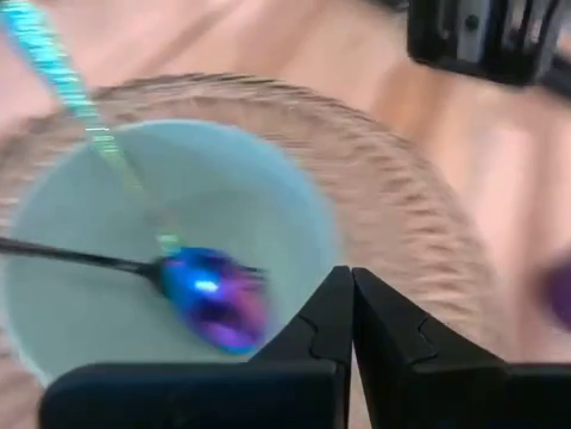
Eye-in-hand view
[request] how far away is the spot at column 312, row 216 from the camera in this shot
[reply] 8.2 in
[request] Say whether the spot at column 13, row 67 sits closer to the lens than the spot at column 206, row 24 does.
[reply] Yes
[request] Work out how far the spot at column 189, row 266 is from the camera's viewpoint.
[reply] 8.1 in
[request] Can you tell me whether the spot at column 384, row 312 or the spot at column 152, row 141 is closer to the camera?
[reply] The spot at column 384, row 312
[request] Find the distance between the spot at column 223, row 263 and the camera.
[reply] 8.2 in
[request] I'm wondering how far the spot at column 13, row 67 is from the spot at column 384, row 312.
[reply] 14.4 in
